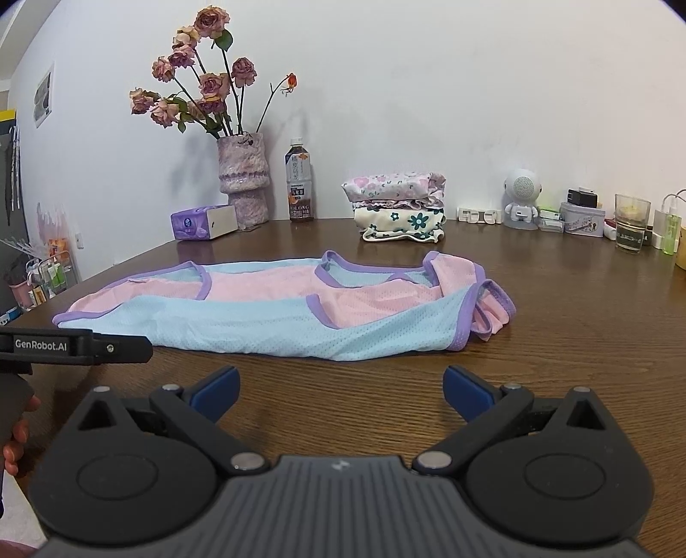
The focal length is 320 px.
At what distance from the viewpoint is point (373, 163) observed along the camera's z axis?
29.16 inches

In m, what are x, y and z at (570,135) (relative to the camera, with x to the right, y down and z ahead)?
(0.539, -0.364, 0.547)

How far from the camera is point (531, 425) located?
7.4 centimetres

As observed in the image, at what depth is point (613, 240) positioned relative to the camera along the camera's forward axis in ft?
1.683

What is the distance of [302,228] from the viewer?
71.1cm

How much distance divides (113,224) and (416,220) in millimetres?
1312

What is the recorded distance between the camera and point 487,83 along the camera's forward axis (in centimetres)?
57.4

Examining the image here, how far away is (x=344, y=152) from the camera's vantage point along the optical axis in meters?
0.751

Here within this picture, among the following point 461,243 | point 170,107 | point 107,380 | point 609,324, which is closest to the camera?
point 107,380

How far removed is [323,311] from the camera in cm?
27.9

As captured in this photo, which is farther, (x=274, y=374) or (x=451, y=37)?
(x=451, y=37)

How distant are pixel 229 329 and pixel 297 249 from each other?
11.38 inches

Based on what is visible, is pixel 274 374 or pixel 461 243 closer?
pixel 274 374

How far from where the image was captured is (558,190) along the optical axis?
0.610 m

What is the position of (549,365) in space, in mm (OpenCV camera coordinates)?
(154, 56, 197)

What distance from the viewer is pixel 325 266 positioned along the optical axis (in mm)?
408

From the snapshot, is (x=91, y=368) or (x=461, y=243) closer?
(x=91, y=368)

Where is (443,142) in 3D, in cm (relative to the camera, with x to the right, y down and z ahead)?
(23.6, -34.3, 66.6)

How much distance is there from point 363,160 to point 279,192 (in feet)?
0.820

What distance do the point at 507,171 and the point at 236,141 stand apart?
0.654 meters

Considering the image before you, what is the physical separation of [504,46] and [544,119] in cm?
20.1

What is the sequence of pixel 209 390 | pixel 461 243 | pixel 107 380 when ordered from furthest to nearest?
pixel 461 243 → pixel 107 380 → pixel 209 390

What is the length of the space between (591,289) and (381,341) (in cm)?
28.7
